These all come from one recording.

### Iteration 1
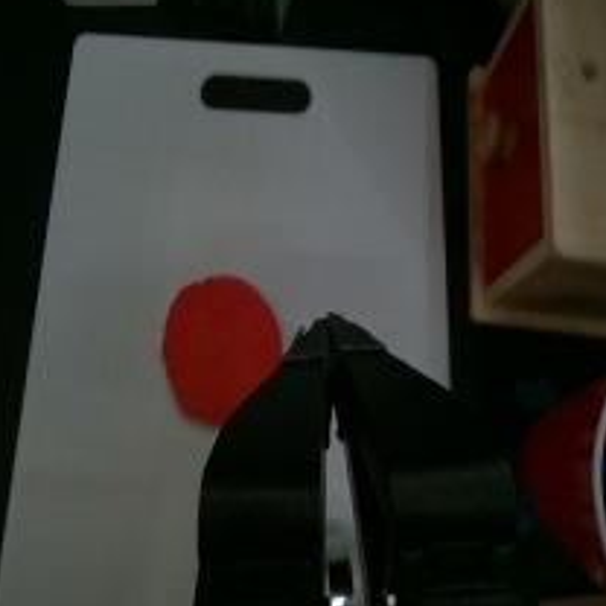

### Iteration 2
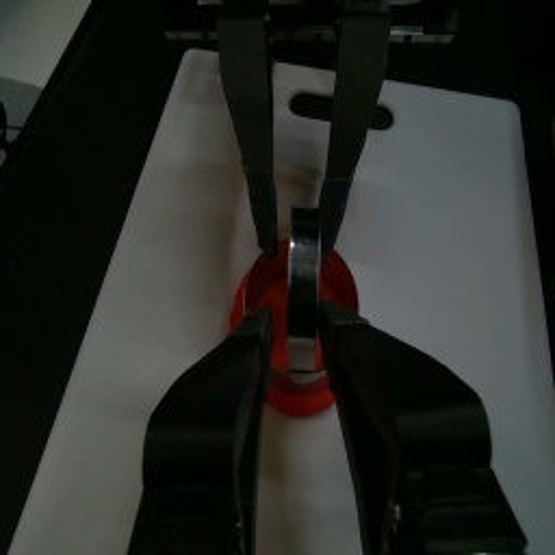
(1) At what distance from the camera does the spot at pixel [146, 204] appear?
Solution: Maybe 243 mm.
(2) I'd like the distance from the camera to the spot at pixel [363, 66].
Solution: Roughly 154 mm.
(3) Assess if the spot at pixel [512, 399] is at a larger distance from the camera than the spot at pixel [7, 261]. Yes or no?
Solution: No.
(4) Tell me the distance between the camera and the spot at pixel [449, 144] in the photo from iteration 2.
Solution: It's about 261 mm away.
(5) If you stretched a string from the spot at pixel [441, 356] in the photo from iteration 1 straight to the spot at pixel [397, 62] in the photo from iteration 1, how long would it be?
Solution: The distance is about 158 mm.
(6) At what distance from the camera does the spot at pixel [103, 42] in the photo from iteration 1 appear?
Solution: Roughly 320 mm from the viewpoint.
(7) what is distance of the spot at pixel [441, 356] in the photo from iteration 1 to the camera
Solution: I'd estimate 288 mm.
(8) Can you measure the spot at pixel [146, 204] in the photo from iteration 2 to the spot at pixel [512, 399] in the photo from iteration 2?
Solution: Around 253 mm.
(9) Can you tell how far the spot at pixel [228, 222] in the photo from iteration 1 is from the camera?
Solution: 303 mm, roughly.
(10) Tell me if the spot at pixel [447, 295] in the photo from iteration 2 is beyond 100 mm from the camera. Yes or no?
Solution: Yes.
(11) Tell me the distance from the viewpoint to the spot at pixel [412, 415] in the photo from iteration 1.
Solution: I'd say 86 mm.
